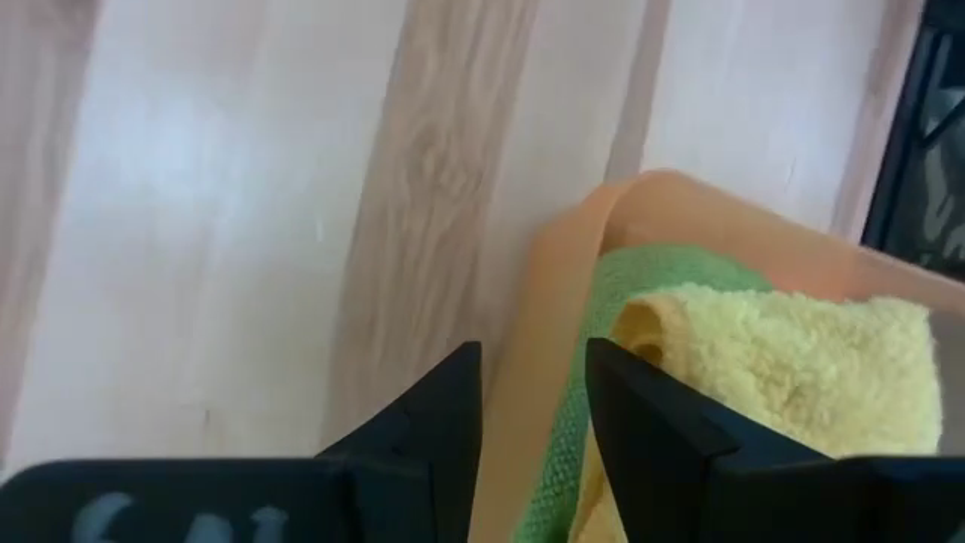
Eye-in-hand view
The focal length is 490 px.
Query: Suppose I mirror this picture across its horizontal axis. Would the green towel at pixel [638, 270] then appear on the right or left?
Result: Right.
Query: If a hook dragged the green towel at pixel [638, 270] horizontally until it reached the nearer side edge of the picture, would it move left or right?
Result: Right.
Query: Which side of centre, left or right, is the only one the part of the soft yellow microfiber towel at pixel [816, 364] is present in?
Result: Right.
